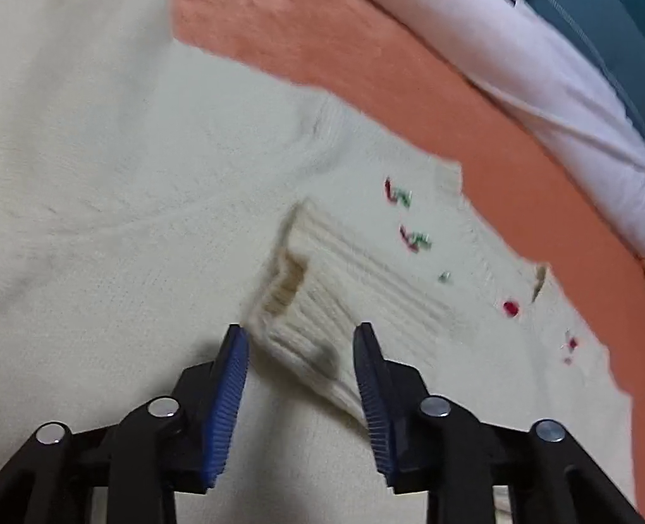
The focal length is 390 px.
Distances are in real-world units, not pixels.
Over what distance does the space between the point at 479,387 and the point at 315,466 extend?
0.365ft

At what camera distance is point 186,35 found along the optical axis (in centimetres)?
21.2

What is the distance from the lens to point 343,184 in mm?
203

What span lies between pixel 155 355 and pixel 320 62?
278 mm

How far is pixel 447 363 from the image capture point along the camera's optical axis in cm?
18.5

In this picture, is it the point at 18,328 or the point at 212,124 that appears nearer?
the point at 18,328

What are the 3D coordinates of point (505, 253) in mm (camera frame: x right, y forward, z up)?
(156, 307, 5)

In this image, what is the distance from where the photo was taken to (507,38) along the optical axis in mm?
563

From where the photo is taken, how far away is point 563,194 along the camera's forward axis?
0.652 metres

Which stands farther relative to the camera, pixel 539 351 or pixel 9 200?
pixel 539 351

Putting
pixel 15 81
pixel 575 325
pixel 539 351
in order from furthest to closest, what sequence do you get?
pixel 575 325, pixel 539 351, pixel 15 81

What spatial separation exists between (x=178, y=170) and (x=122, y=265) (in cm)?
4.9

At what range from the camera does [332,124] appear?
221 millimetres

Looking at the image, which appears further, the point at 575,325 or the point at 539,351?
the point at 575,325

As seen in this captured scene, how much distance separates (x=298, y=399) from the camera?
131mm

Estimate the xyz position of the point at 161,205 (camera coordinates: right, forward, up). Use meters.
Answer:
(-0.058, 0.132, 0.020)

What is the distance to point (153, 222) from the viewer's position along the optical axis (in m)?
0.127

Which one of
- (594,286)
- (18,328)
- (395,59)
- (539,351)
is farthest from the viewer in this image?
(594,286)

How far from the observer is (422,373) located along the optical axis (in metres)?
0.171

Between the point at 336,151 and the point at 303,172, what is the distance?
0.035 meters

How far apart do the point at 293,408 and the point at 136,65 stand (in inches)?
6.17

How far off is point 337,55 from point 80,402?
34.1 cm

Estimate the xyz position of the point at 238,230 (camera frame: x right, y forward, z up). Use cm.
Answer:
(-3.2, 14.9, 1.2)
